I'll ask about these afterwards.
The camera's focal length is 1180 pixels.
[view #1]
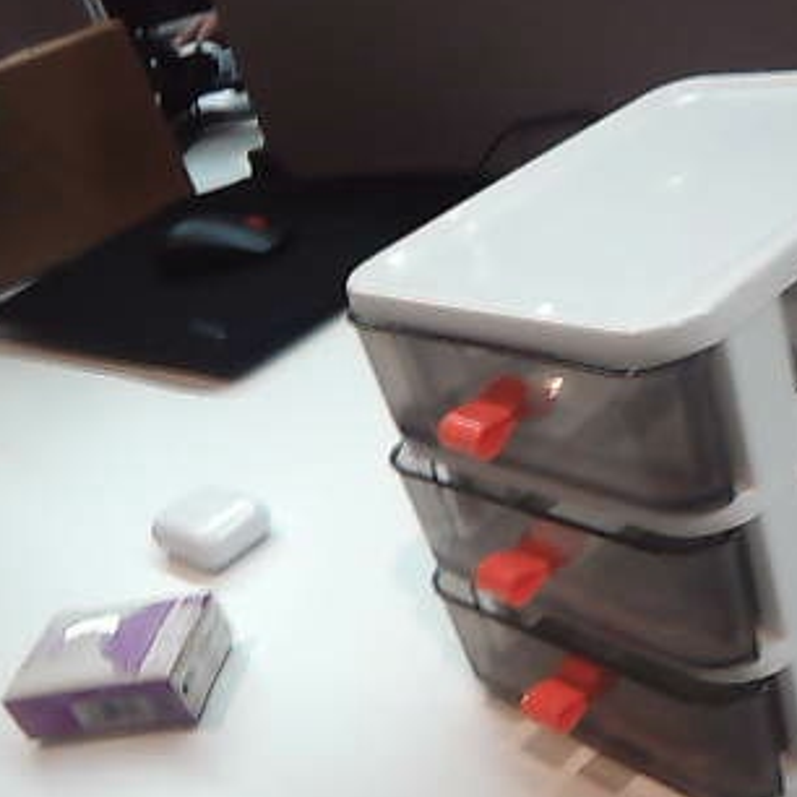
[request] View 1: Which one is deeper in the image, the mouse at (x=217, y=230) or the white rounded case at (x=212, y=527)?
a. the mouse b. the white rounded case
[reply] a.
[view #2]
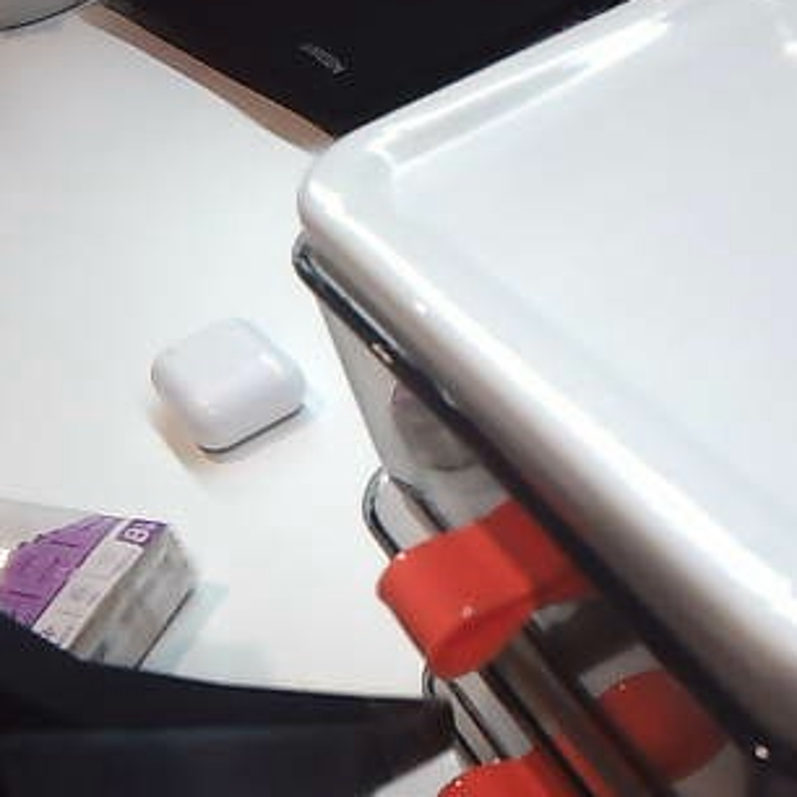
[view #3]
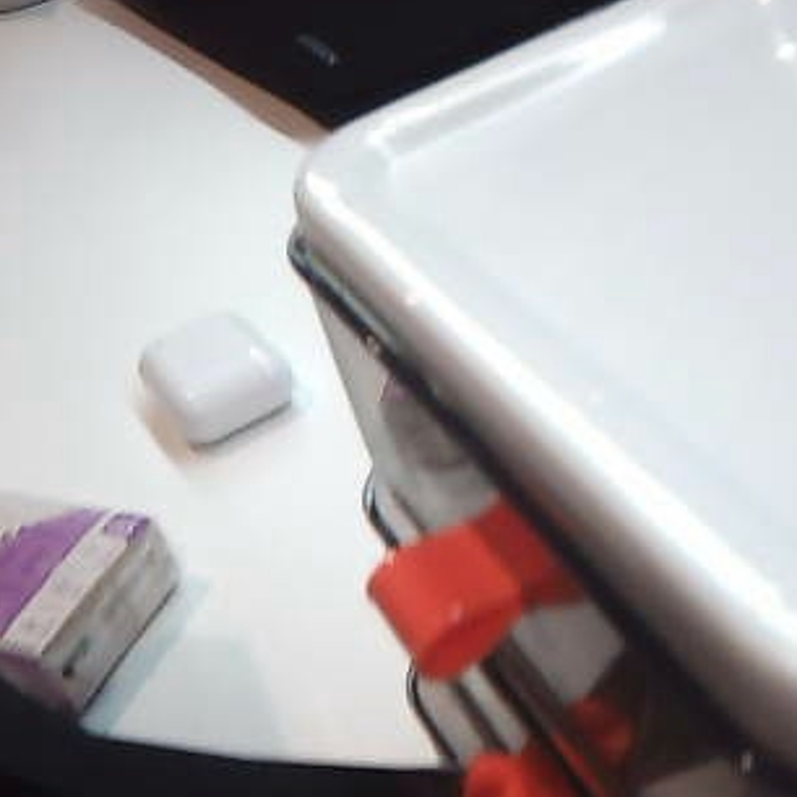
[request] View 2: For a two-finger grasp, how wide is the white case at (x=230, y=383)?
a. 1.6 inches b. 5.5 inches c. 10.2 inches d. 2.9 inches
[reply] a.
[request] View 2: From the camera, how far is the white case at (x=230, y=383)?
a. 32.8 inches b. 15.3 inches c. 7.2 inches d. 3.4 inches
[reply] b.
